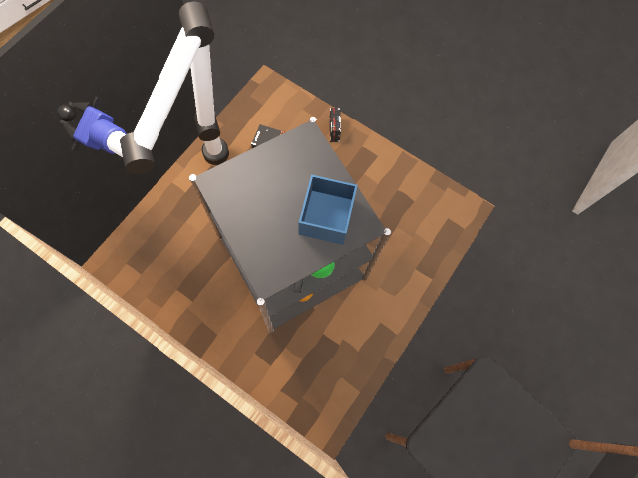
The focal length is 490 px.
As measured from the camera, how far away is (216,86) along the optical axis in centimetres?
260.4

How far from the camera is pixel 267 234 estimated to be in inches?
40.06

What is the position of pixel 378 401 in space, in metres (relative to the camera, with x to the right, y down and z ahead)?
(0.253, 0.696, 2.116)

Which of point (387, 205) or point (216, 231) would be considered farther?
point (387, 205)

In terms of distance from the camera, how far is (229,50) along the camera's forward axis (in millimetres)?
2681

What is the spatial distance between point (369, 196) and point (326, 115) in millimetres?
306

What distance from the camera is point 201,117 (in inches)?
50.14

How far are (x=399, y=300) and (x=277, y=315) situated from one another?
0.34 metres

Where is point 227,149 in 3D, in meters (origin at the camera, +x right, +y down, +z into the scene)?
(-0.272, -0.266, 1.471)

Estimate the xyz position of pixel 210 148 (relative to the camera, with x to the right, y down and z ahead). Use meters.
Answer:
(-0.313, -0.261, 1.423)

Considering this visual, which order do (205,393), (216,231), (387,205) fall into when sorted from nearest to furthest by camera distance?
(216,231) → (387,205) → (205,393)

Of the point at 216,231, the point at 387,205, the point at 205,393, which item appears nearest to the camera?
the point at 216,231

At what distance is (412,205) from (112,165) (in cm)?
110.2

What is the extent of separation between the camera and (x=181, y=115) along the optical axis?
200.9 cm

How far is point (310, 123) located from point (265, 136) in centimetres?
37.5

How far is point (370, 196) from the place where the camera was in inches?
57.98

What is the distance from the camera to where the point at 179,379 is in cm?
211.4

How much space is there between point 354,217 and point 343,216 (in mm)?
23

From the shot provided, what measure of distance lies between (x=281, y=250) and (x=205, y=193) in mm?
205

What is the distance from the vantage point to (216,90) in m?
2.60

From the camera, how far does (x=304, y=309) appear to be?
1350mm

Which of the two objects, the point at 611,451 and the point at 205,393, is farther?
the point at 205,393
